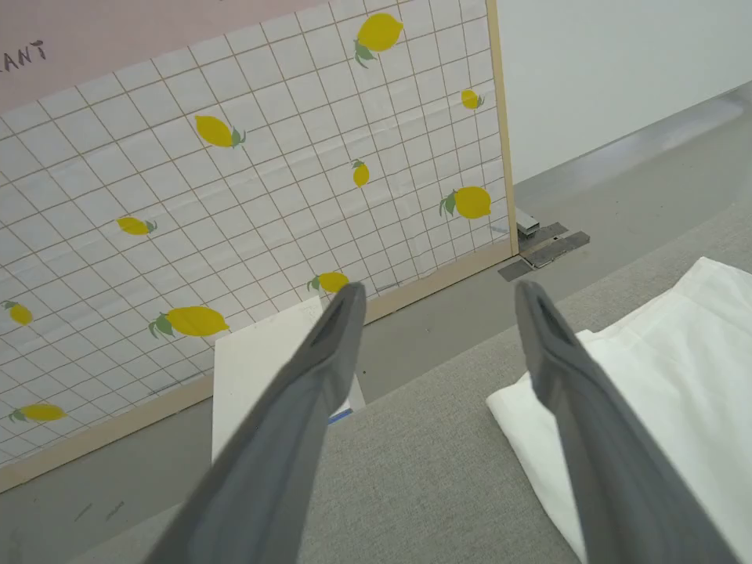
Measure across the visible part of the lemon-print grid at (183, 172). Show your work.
Actual size ~ 47.7 cm
Endpoints: (141, 63), (242, 326)
Size in pixels = sqrt((242 - 141)**2 + (326 - 63)**2) = 282 px
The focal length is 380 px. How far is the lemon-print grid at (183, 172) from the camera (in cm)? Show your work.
Depth = focal length * actual size / size in pixels = 380 * 47.7 / 282 = 64.3 cm
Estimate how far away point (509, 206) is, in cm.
87.5
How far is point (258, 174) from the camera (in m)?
0.622
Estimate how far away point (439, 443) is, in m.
0.294
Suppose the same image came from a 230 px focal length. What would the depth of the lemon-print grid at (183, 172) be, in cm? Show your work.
Depth = focal length * actual size / size in pixels = 230 * 47.7 / 282 = 38.9 cm
